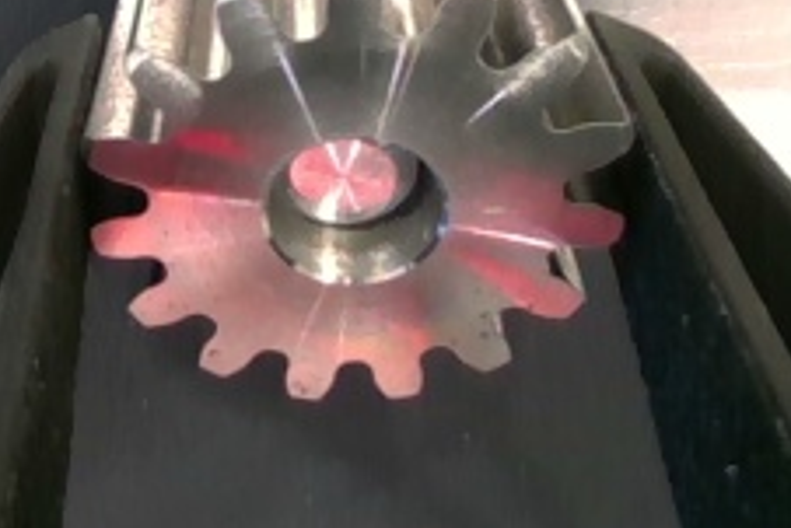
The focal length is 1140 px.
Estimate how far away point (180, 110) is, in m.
0.098
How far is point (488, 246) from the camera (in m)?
0.107
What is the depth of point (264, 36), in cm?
9.4
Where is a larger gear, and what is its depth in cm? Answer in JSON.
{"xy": [362, 110], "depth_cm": 9.8}
